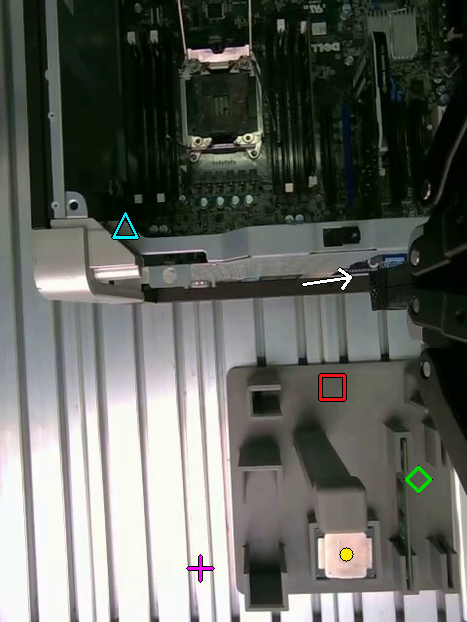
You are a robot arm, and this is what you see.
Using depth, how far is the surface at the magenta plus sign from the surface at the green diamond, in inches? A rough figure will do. 9 inches
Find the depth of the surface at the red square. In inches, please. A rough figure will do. 15 inches
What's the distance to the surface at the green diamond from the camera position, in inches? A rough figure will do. 14 inches
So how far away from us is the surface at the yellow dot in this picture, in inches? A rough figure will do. 14 inches
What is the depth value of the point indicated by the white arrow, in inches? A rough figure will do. 14 inches
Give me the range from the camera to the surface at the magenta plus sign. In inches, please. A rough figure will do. 15 inches
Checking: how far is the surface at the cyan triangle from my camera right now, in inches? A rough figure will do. 9 inches
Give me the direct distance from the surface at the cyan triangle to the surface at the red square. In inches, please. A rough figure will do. 10 inches
